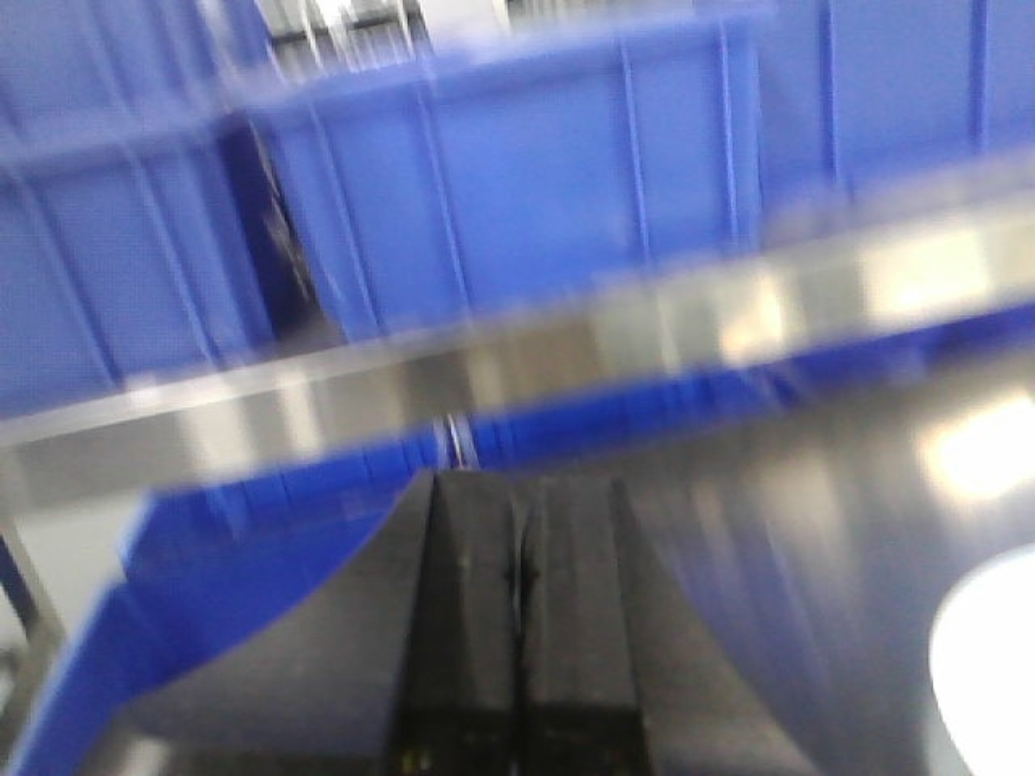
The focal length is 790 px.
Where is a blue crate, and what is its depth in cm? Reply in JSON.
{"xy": [540, 168], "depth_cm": 53.3}
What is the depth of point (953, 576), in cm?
37.9
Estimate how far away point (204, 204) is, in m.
0.501
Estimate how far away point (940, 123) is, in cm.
66.7
